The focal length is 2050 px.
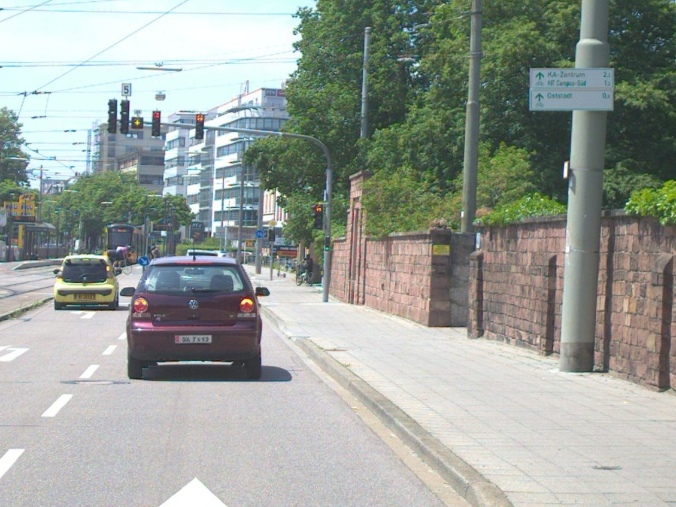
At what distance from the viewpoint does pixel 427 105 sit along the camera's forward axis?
261 feet

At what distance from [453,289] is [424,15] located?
35.4 metres

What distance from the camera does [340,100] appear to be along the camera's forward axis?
7538 centimetres

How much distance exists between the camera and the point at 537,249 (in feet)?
107

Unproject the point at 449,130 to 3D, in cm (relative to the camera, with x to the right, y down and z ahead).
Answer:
(354, -387, 6518)

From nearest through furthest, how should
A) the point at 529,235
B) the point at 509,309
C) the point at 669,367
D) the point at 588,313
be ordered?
the point at 669,367
the point at 588,313
the point at 529,235
the point at 509,309

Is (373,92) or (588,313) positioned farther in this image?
(373,92)

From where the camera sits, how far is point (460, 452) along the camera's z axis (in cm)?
1464

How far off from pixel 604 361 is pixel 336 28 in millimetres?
53409

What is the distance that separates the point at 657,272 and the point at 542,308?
8449 mm

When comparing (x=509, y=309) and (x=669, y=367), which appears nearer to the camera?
(x=669, y=367)

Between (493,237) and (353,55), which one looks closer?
(493,237)

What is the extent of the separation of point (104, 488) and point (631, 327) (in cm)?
1282

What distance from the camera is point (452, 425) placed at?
16.8m

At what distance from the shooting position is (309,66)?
79.9 metres

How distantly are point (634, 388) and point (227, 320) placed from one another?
4.85 m

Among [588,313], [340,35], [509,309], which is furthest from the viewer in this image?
[340,35]

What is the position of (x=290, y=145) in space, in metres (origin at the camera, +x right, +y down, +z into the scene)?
(-1.80, -4.05, 77.55)

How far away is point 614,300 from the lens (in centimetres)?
2484

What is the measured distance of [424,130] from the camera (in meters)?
67.1

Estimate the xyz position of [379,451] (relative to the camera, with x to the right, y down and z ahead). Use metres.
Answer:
(0.32, 1.48, 15.48)

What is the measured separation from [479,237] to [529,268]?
335 inches

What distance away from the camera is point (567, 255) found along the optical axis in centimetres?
2900
